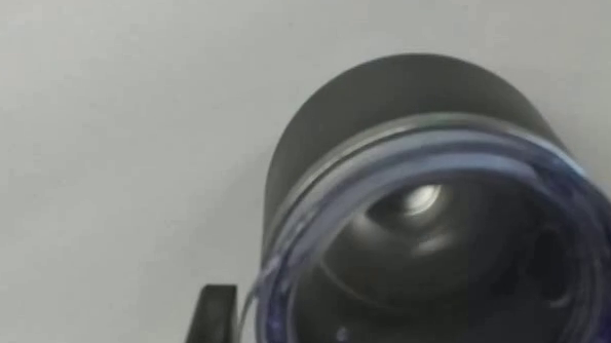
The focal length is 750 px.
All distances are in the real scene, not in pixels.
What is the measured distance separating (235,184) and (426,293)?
7.9 centimetres

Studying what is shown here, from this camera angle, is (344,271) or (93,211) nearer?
(344,271)

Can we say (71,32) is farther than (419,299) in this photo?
Yes

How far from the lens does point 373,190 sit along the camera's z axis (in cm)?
15.6

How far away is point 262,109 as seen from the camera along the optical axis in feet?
0.866

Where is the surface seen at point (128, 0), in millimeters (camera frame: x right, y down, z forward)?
(-59, -57, 257)

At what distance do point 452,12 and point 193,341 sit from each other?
0.163 meters

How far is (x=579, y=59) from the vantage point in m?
0.255

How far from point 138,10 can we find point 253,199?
0.076 m

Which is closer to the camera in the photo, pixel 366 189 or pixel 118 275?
pixel 366 189

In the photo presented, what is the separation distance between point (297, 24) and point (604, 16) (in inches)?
3.94

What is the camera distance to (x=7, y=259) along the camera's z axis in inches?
11.11

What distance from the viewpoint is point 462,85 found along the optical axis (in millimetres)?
222

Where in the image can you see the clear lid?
(441, 298)

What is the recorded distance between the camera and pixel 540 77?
0.845ft

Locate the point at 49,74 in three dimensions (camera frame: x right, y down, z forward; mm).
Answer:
(-89, -34, 264)

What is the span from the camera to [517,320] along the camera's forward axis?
0.210 metres

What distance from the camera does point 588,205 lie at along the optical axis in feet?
0.511
